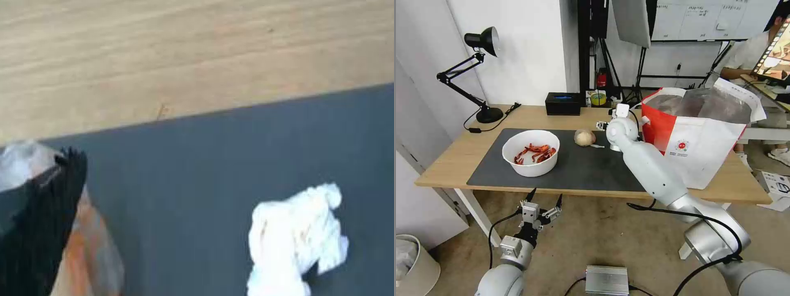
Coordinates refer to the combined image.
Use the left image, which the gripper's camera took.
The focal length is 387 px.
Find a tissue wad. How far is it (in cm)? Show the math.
Position in the image: (296, 247)
Opposite edges: (248, 246), (348, 246)
Apparent span = 348 - 248 = 100 px
Real span ≈ 4.9 cm
Distance = focal length × real span / apparent span = 387 × 4.9 / 100 = 19.0 cm
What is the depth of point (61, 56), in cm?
30.1
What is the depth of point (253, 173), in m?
0.232
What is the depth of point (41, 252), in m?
0.095
